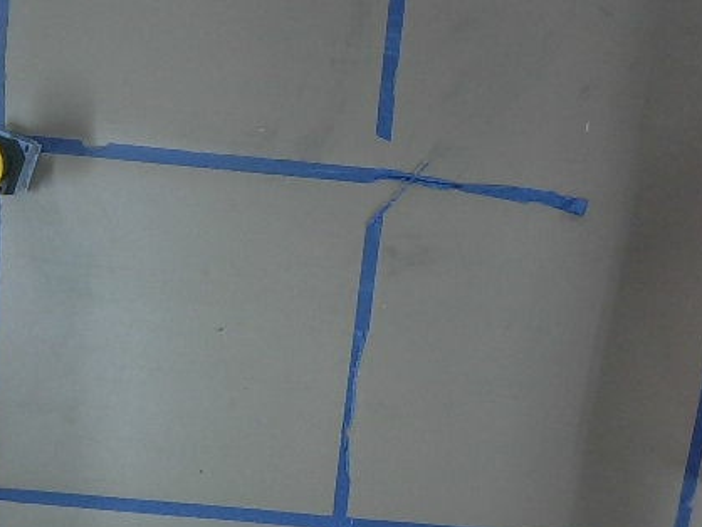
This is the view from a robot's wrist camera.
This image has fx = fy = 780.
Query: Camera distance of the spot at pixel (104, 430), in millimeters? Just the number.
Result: 510
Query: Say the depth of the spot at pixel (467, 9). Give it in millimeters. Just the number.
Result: 487
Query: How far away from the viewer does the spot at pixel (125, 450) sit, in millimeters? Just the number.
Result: 512
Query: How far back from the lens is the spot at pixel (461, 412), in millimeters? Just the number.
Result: 523
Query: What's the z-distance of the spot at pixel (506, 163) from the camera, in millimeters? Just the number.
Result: 502
